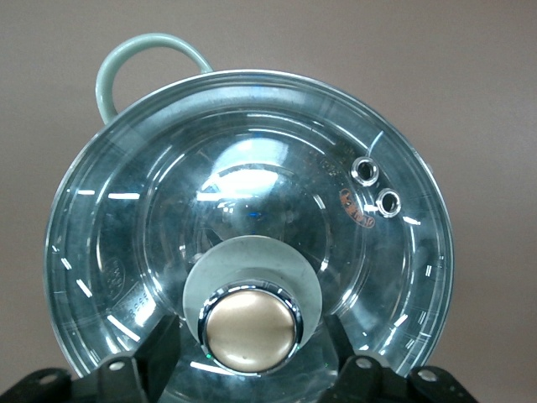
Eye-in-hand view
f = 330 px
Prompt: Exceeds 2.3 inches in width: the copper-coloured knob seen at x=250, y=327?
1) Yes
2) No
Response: 2

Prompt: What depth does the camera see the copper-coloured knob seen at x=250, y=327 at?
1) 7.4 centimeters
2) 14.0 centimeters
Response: 2

